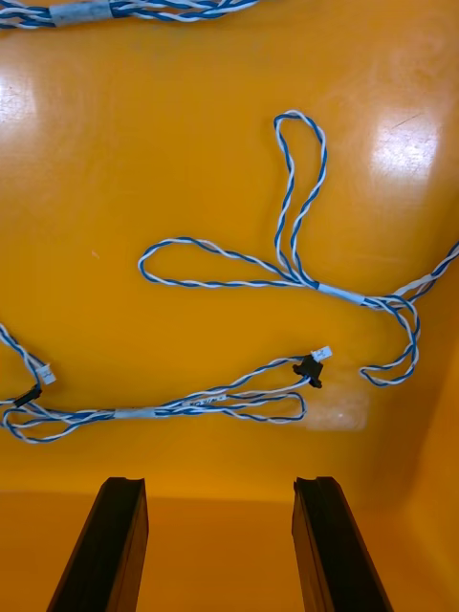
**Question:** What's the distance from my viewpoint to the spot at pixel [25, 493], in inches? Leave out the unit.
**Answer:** 7

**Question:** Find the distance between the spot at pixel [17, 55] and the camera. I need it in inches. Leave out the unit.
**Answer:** 5

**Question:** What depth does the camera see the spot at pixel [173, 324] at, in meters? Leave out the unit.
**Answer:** 0.16

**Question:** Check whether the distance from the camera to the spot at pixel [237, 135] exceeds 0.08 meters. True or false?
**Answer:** true

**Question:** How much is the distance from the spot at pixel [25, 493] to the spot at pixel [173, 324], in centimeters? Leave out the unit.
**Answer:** 12

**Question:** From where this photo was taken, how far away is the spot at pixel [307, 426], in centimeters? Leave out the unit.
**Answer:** 18

